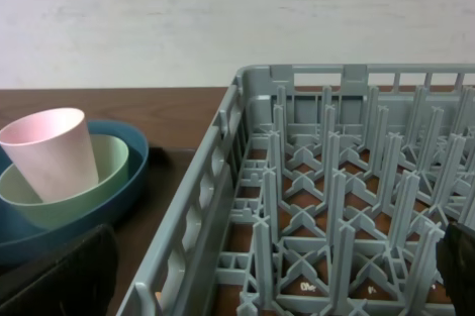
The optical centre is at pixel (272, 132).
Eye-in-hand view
Q: camera frame (x right, y up, z backward): where is the cup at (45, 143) relative to the fingertip point, in cm?
A: (-20.4, 2.5, -19.7)
